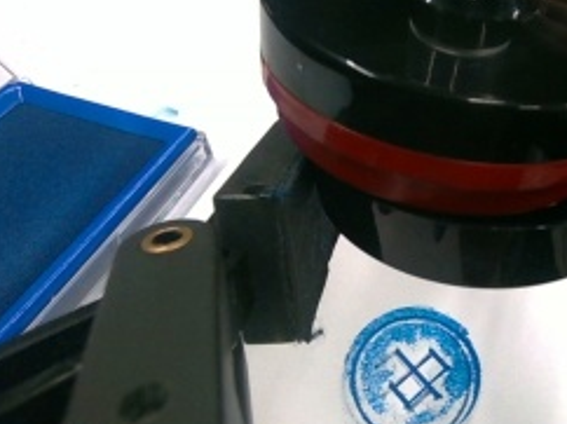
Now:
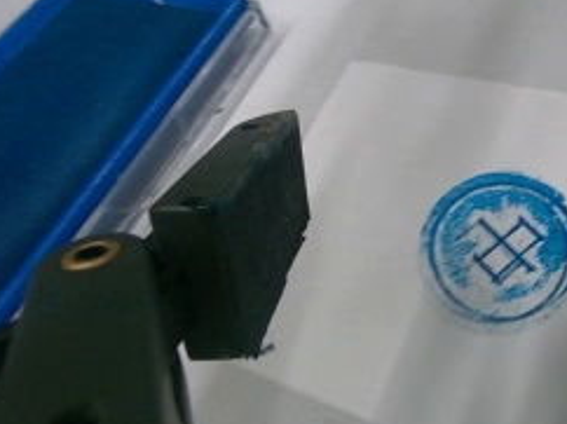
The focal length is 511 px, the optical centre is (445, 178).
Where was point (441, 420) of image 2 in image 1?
out of view
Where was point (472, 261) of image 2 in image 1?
[388, 388]
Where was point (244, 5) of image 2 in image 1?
[193, 136]
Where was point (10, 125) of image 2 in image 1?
out of view
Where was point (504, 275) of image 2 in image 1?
[416, 402]
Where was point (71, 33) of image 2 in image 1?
[8, 145]
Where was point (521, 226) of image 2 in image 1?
[431, 356]
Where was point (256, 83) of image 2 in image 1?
[196, 205]
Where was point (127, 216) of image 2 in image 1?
hidden
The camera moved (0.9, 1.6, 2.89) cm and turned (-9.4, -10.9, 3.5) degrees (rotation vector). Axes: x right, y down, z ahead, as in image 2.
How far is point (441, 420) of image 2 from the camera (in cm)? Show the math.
Same point in image 1: out of view, so can't triangulate
Estimated depth ≈ 11.6 cm
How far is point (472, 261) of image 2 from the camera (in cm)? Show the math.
Same point in image 1: (388, 388)
Lens distortion: small
Corrected for the turn = (388, 388) rotated by (9.4, 10.9, -3.5) degrees = (496, 295)
Shift in y = 295 - 261 = 34 px
Pixels from centre = 295 - 178 = 117 px
Depth = (focal length · move down - pixels from centre · move ahead) / shift = (511 · 1.6 - 117 · 2.89) / 34 = (817.6 - 338.13) / 34 = 479.47 / 34 = 14.1 cm
